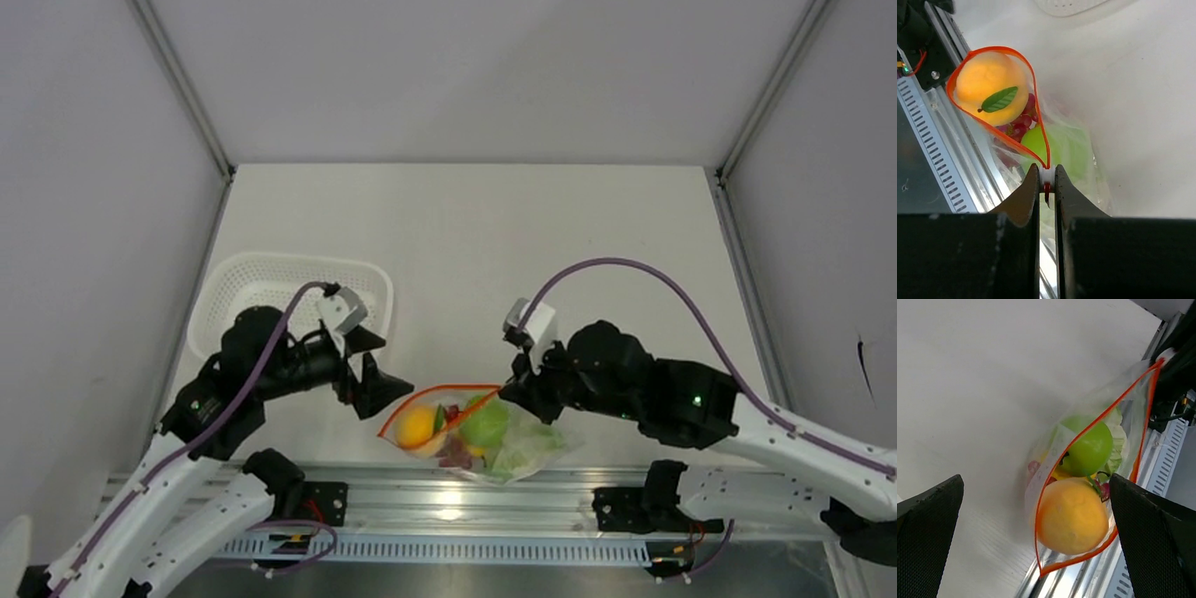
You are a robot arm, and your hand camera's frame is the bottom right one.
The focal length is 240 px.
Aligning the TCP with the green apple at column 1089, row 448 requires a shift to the right.
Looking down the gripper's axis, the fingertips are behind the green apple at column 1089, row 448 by 10.7 centimeters.
